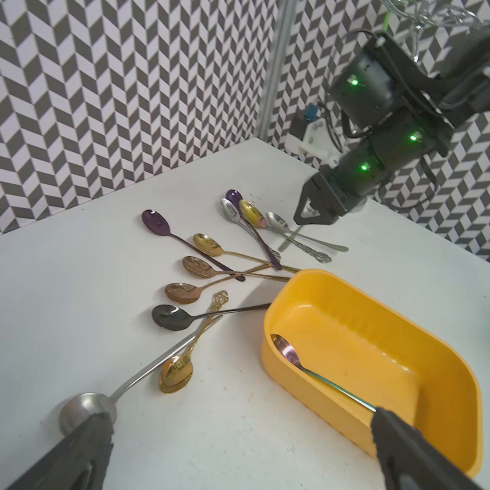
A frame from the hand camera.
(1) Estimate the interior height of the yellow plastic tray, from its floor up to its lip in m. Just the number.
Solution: 0.061
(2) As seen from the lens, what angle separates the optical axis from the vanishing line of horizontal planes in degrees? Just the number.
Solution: 40
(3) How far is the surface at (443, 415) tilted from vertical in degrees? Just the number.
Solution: 13
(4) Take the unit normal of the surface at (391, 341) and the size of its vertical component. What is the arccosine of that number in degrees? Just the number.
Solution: 80
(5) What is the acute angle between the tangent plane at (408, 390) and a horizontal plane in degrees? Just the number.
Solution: 4
